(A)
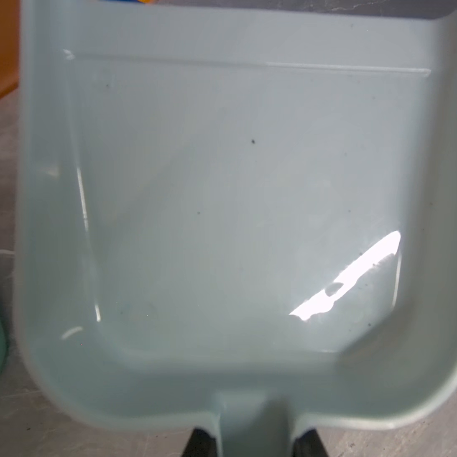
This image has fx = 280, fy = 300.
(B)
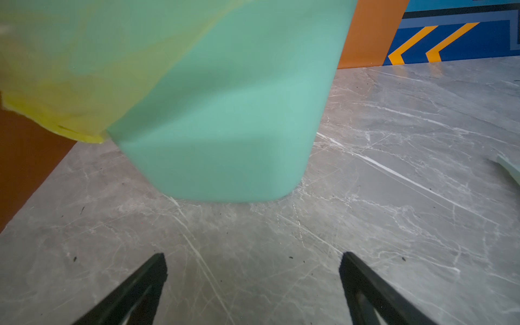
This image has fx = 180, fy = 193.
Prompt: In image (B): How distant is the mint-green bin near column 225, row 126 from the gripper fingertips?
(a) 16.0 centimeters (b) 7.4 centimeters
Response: (b)

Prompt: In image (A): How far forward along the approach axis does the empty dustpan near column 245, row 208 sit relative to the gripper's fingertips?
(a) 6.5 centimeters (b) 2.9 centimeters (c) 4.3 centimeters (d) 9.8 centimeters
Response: (b)

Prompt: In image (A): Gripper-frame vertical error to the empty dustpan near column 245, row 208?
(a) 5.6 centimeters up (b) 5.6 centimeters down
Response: (a)

